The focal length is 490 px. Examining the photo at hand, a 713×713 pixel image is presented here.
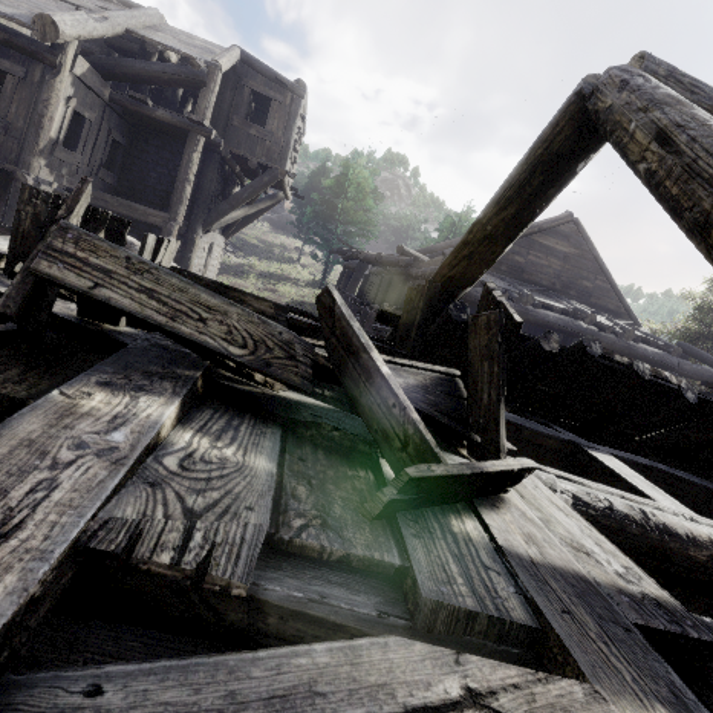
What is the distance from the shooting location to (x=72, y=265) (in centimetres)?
179

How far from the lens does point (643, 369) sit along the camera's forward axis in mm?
6039

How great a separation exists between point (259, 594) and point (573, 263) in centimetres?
1916

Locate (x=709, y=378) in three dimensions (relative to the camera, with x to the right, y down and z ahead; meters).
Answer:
(12.77, 0.80, 16.89)

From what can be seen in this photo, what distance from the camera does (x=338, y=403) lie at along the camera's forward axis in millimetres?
3055

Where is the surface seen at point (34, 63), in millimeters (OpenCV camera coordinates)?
(-6999, -6420, 10962)

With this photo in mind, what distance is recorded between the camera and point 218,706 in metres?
0.87

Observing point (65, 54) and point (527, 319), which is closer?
point (65, 54)

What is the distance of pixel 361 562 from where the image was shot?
55.3 inches

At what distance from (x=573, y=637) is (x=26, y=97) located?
45.9 feet

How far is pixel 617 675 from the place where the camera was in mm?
1236

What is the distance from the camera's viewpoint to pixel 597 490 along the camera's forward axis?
3.75 meters

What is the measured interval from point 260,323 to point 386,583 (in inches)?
44.7

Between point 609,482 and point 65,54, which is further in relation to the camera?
point 65,54

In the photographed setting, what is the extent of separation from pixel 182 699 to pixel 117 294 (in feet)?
4.57

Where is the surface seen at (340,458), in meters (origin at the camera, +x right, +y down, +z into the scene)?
(-0.06, 0.43, 2.11)

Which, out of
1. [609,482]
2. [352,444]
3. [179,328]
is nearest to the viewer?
[179,328]

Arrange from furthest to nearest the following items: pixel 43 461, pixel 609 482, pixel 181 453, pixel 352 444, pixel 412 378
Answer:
1. pixel 609 482
2. pixel 412 378
3. pixel 352 444
4. pixel 181 453
5. pixel 43 461

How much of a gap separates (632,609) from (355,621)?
3.31ft

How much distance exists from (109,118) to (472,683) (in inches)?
647

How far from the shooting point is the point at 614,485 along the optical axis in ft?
15.6

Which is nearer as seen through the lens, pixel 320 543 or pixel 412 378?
pixel 320 543

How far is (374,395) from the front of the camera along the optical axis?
2080mm
